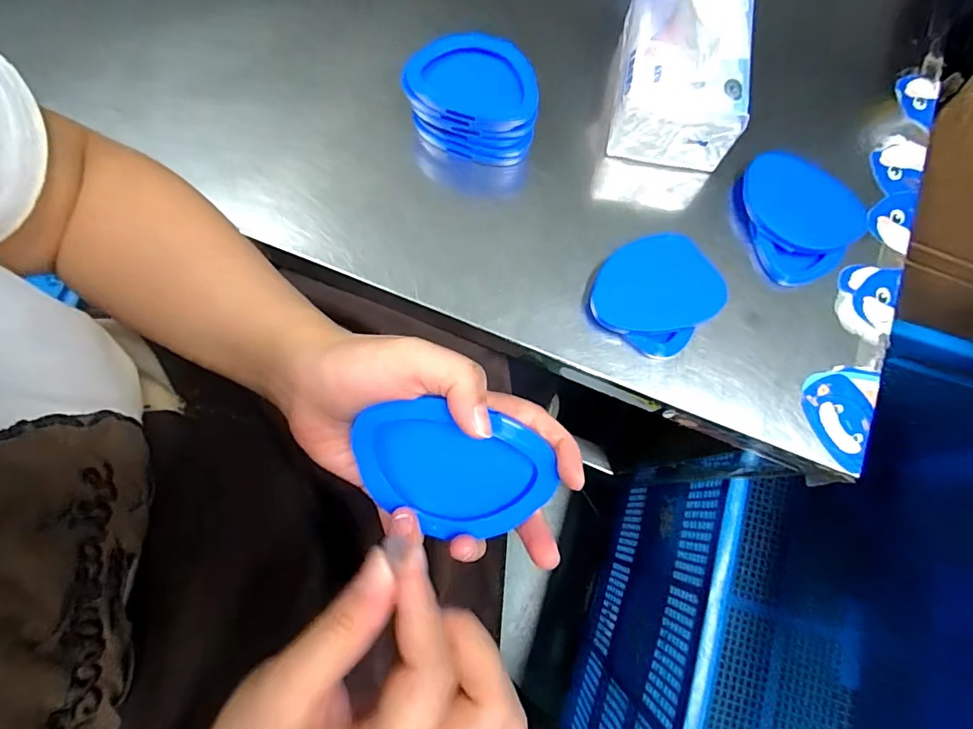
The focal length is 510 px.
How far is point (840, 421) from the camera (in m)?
0.363
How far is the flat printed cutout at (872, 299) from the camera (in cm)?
38.9
